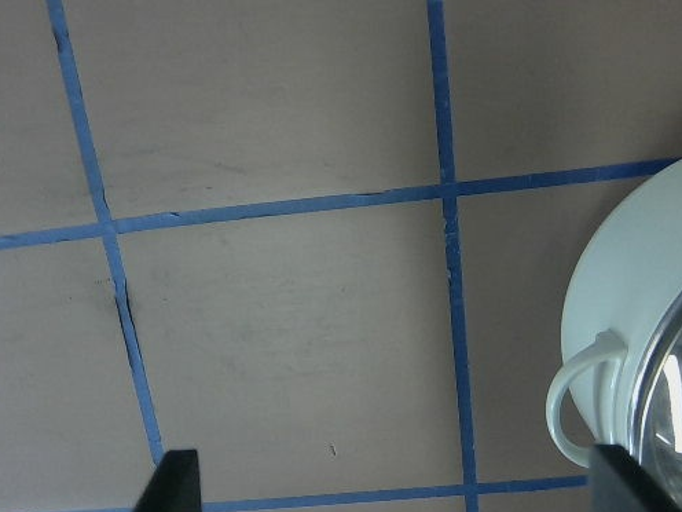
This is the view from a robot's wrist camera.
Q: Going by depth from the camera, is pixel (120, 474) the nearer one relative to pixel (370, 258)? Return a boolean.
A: False
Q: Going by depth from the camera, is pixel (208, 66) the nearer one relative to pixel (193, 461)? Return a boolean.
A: False
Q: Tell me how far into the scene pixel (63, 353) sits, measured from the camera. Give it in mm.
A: 481
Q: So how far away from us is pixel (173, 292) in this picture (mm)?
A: 460
